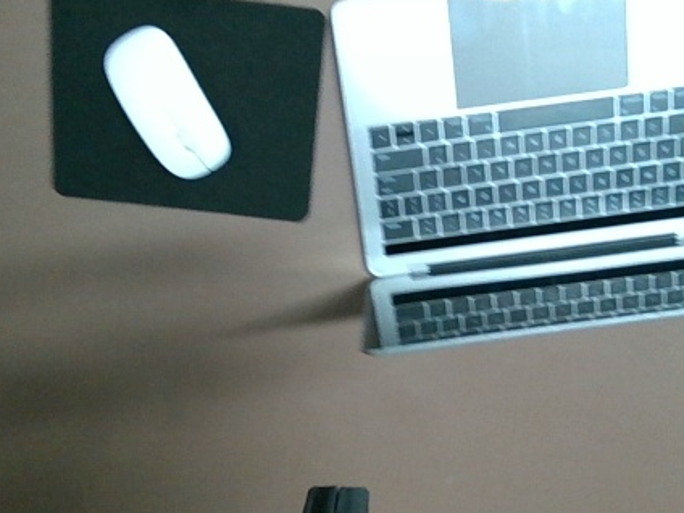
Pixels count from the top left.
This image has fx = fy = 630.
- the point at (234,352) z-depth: 53.5 cm
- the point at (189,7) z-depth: 47.6 cm
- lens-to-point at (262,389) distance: 54.2 cm
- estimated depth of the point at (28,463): 56.8 cm
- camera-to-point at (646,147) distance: 47.7 cm
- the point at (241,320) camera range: 52.9 cm
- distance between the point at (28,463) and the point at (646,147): 59.3 cm
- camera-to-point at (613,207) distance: 48.8 cm
